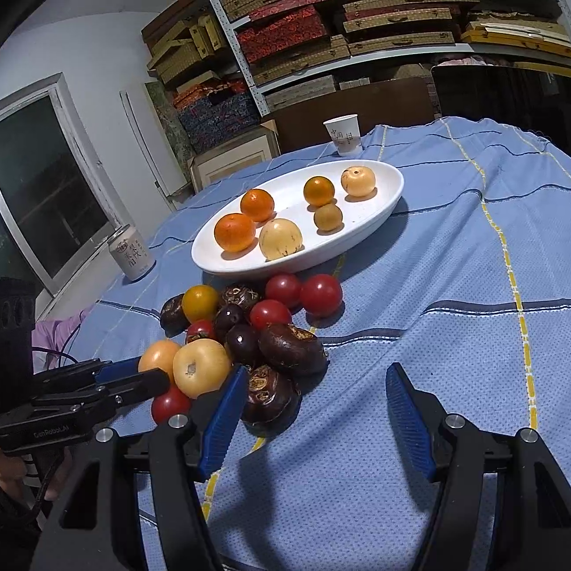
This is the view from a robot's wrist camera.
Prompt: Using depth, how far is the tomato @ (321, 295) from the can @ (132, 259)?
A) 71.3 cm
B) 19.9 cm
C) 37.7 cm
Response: C

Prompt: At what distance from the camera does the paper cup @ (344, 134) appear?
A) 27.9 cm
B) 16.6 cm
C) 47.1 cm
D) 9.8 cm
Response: C

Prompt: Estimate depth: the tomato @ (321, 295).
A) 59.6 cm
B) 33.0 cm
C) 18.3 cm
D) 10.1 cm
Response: C

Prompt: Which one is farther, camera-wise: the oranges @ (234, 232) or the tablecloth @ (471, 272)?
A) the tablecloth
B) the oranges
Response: B

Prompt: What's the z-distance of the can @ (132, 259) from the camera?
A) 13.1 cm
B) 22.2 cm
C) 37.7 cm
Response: C

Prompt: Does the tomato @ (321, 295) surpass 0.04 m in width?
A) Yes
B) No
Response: B

